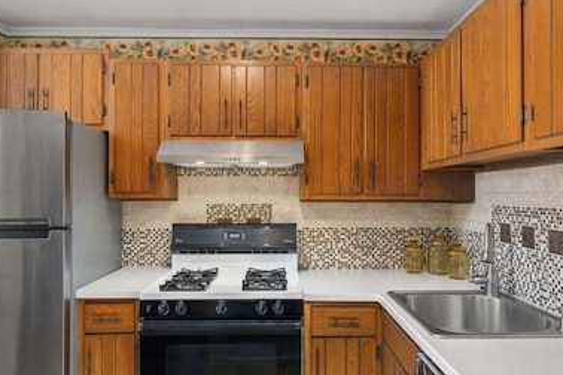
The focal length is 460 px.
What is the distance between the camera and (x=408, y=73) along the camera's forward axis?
270 cm

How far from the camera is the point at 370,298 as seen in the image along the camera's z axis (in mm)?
2242

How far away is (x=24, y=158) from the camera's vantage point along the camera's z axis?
6.99 ft

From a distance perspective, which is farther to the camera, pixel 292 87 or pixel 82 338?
pixel 292 87

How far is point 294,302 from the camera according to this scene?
2223mm

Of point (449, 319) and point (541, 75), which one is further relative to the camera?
point (449, 319)

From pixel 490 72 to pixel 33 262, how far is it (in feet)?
7.09

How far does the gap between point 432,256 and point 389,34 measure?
144cm

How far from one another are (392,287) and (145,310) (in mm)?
1259

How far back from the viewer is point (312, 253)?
2.92 metres

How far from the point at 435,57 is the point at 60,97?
212cm

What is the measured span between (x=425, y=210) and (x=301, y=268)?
89cm

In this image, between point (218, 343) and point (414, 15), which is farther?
point (414, 15)

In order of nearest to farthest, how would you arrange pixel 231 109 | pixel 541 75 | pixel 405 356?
pixel 541 75 → pixel 405 356 → pixel 231 109

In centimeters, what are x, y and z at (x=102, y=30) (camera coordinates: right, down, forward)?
(-115, -100, 295)

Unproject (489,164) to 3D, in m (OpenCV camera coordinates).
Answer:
(1.07, -0.12, 2.33)

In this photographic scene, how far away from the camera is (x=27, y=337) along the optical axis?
2109 mm

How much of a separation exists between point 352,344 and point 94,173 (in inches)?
64.8

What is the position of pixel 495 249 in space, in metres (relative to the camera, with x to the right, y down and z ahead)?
(1.11, 0.32, 2.35)

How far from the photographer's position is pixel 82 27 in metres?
2.92

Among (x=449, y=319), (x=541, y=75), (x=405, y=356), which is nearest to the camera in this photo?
(x=541, y=75)

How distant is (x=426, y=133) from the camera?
8.43 feet

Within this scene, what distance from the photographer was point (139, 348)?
222cm
